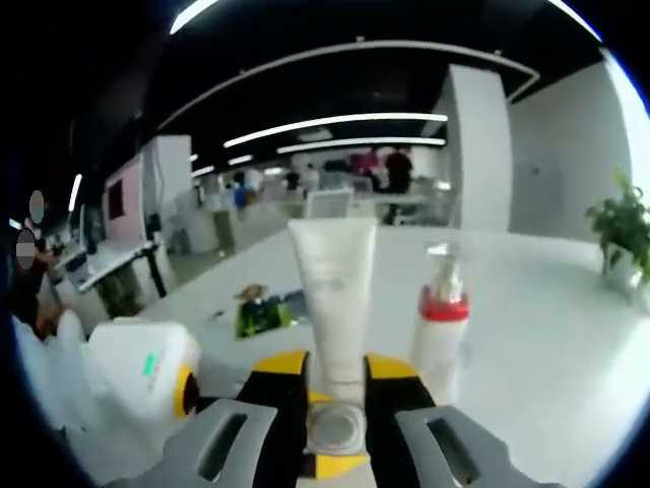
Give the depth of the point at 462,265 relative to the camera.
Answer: Approx. 50.1 cm
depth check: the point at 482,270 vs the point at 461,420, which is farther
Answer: The point at 482,270
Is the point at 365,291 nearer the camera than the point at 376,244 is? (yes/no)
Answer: Yes
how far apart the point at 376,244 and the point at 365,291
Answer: Approx. 57.4 cm
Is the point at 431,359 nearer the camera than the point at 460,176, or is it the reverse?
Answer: The point at 431,359
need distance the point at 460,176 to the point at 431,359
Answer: Approx. 266.4 cm
